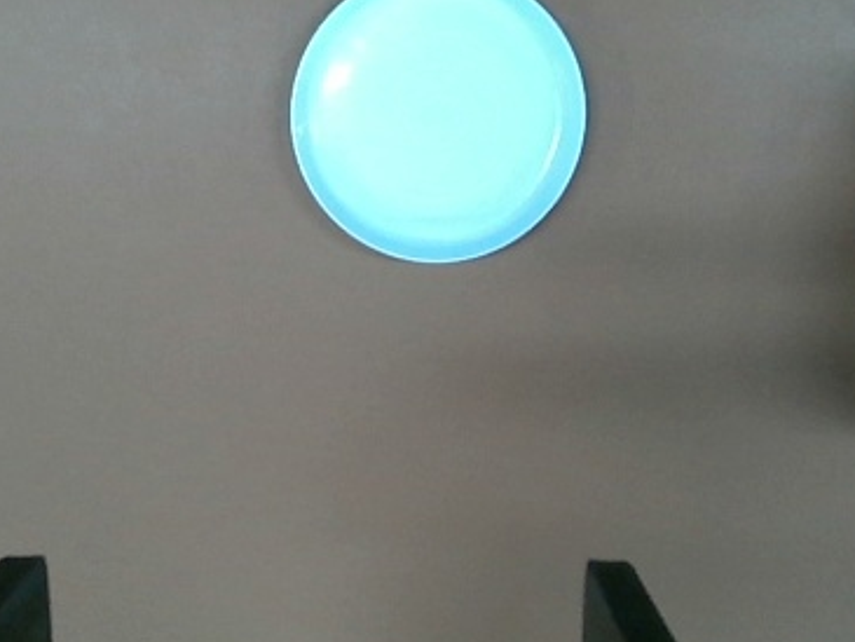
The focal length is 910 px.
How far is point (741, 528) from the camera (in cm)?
62.5
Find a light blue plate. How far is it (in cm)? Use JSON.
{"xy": [441, 87], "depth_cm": 57.8}
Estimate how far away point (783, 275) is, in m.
0.596
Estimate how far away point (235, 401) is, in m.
0.625
